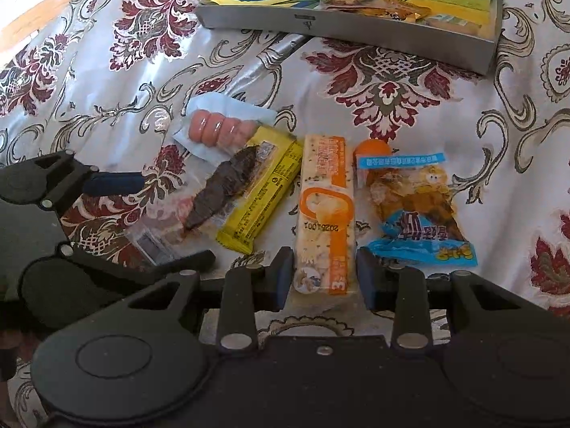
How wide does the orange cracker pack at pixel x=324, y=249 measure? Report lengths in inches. Around 1.1 in, I'd say.
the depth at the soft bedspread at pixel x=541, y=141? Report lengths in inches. It's 7.3 in away.
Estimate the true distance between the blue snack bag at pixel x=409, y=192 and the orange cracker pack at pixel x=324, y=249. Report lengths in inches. It's about 3.5 in.
